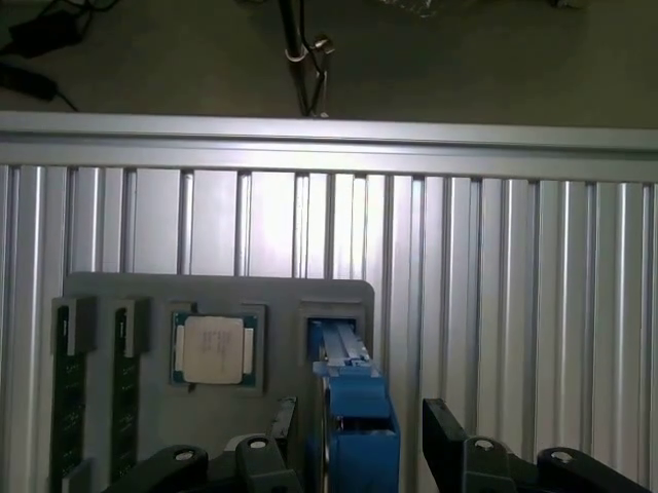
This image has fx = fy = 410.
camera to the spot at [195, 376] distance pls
about 25.0 cm
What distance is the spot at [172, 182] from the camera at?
about 27.6 cm
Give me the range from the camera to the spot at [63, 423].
about 24.2 cm
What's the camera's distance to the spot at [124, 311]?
about 24.5 cm
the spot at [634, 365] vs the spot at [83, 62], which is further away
the spot at [83, 62]
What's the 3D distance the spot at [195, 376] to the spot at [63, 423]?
about 8.3 cm
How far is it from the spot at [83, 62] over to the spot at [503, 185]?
about 126.0 cm
